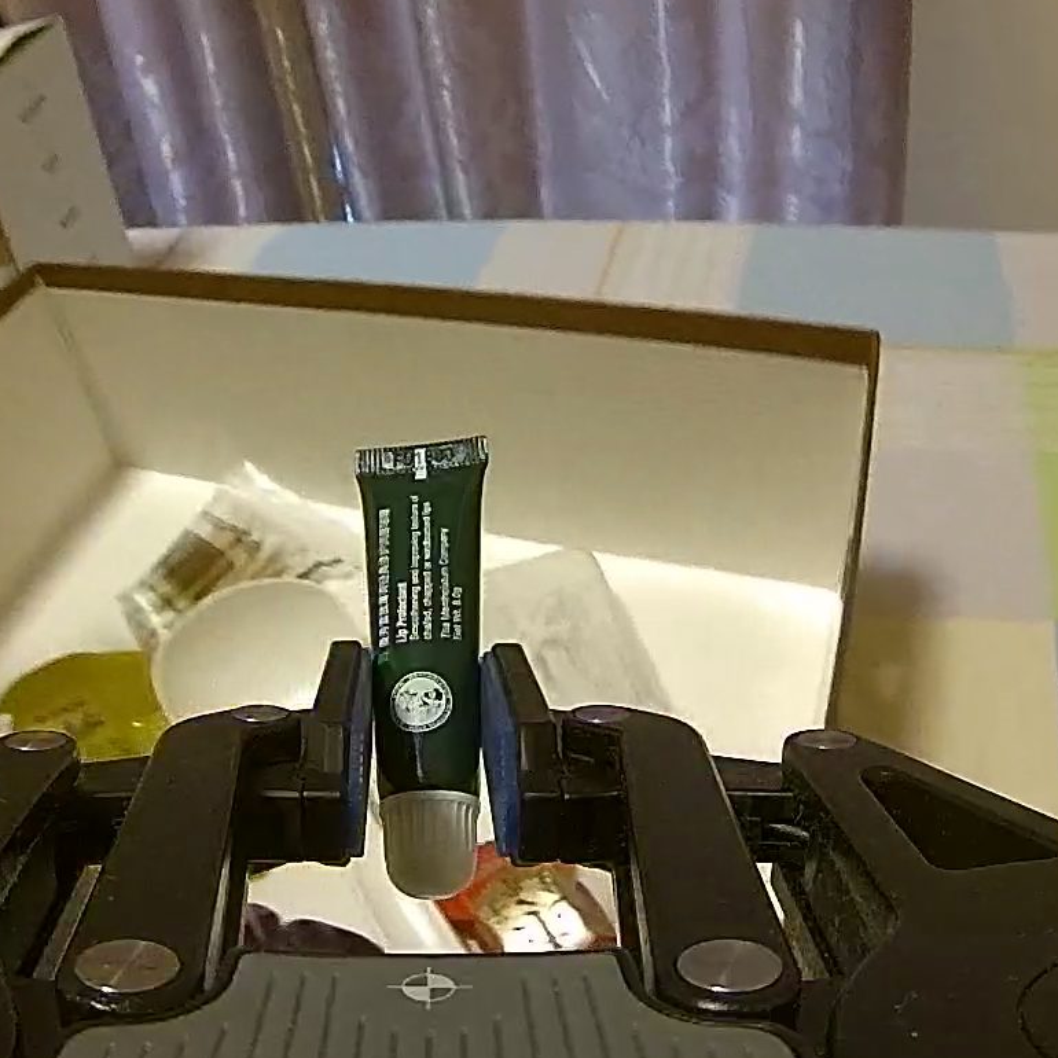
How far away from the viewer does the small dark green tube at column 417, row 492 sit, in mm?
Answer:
Maybe 119 mm.
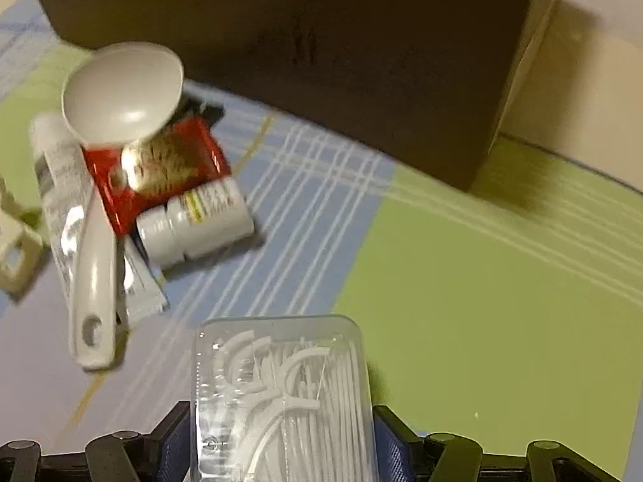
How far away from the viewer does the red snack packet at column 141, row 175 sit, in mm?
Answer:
Maybe 196 mm.
